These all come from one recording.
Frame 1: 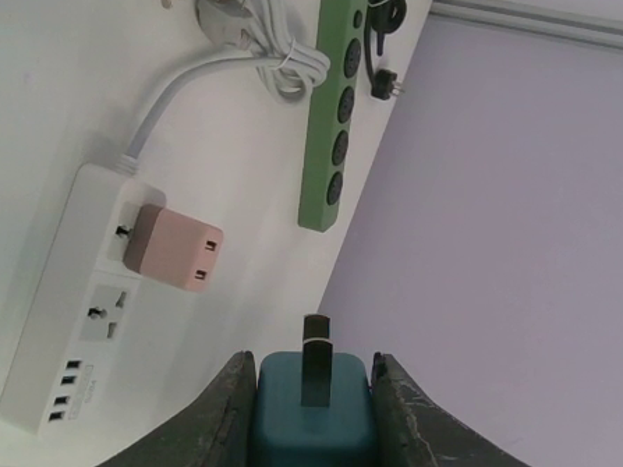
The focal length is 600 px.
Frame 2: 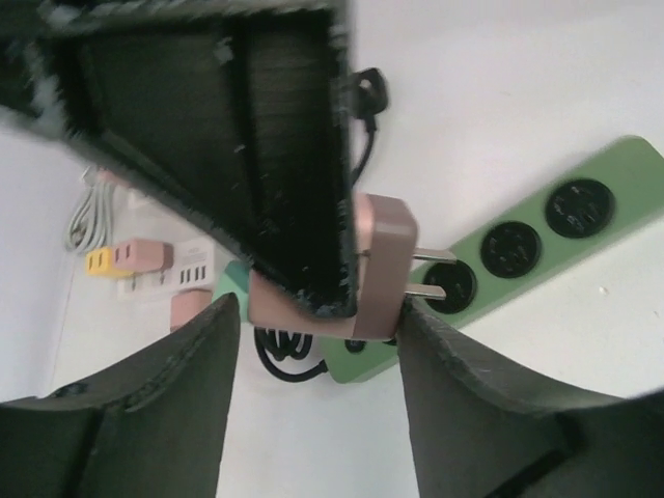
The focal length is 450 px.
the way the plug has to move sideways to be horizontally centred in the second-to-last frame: right.
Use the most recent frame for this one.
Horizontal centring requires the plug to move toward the right.
